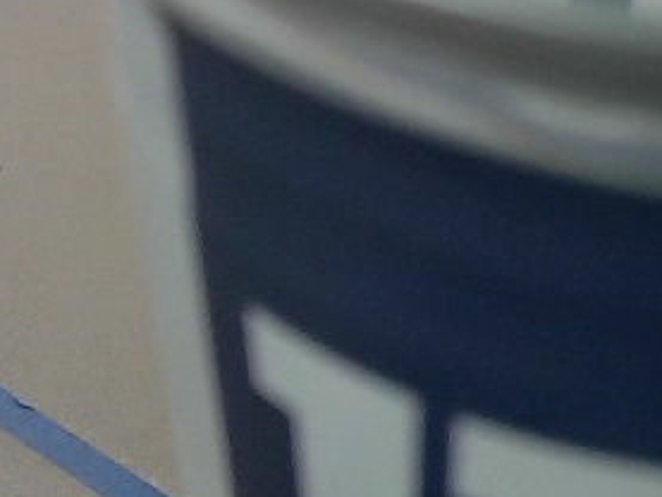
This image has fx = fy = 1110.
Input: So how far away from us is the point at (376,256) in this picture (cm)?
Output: 10.7
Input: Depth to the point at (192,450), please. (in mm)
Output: 294
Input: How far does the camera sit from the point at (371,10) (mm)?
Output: 113
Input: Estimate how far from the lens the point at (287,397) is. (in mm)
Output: 118
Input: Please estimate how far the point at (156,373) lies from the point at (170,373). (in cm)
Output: 0.7
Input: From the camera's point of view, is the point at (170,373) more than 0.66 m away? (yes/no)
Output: no
